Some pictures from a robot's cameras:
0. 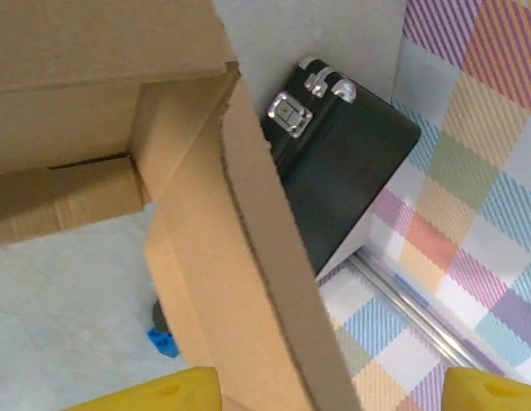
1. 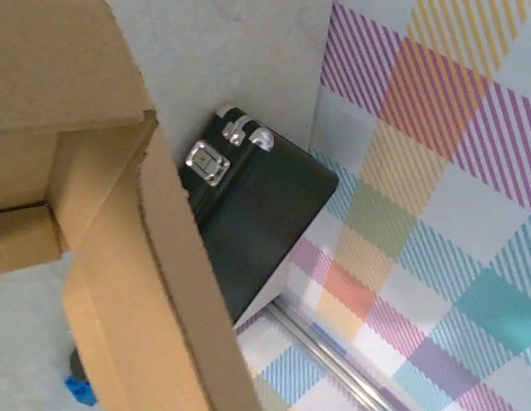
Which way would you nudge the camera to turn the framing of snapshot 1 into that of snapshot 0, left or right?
left
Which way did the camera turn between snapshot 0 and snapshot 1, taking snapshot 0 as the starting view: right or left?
right
